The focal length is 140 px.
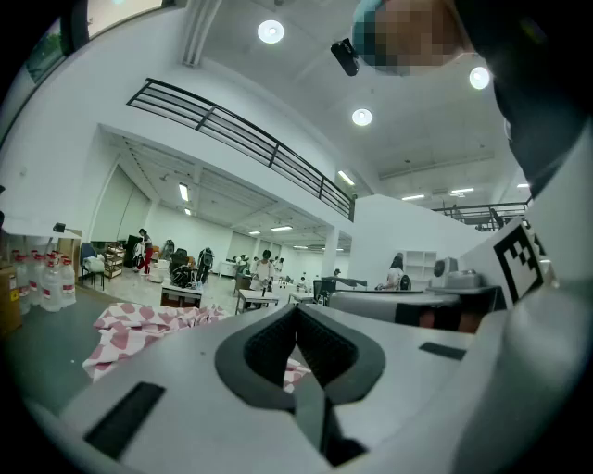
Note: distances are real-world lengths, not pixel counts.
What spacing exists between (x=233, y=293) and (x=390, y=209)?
561.3cm

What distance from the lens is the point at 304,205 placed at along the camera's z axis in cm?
302.7

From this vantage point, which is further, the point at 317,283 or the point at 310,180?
the point at 310,180

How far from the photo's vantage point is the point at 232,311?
2.98m

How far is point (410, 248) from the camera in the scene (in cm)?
275.3

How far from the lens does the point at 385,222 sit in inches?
134.56

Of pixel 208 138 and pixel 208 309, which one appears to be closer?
pixel 208 309

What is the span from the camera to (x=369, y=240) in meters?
3.68

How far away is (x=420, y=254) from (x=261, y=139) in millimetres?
4269

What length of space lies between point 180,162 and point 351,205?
15.958 ft

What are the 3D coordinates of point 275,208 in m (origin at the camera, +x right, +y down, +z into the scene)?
(-0.478, -0.684, 3.428)

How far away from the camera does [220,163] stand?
1939 mm

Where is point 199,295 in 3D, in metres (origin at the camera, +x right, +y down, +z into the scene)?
(-1.397, 0.880, 1.731)

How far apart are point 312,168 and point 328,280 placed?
2.72m

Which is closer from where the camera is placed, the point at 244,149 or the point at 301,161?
the point at 244,149

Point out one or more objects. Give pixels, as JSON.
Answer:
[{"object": "cloth", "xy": [140, 324]}]

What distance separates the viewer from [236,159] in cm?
208.7

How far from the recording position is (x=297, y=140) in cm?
324.2
